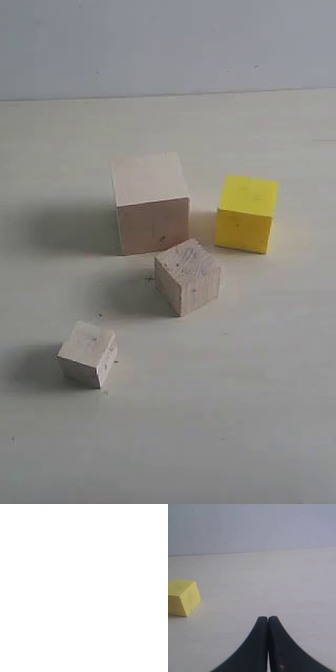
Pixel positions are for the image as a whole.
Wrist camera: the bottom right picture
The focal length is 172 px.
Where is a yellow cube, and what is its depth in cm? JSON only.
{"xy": [178, 597], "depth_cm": 36.0}
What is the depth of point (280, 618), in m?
0.376
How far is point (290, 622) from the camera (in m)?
0.364
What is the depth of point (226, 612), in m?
0.396
